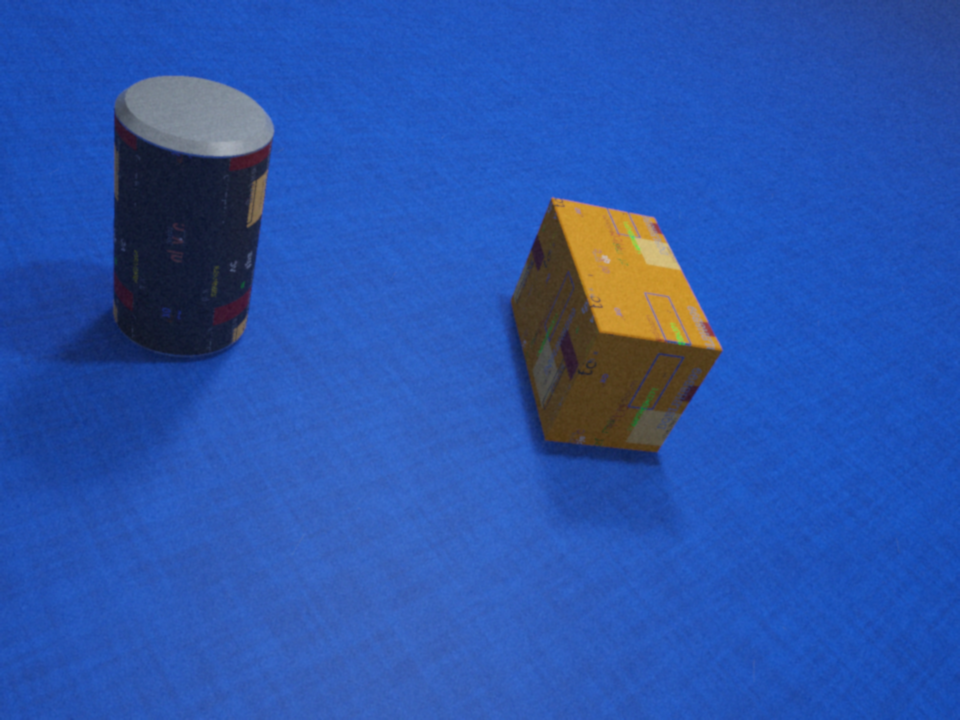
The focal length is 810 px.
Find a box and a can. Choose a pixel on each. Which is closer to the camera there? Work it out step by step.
Box: at (609, 329), depth ~ 39.5 cm
Can: at (187, 212), depth ~ 35.1 cm
Depths: 35.1 < 39.5
Answer: can
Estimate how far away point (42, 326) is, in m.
0.399
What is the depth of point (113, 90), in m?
0.582
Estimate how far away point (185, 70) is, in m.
0.636
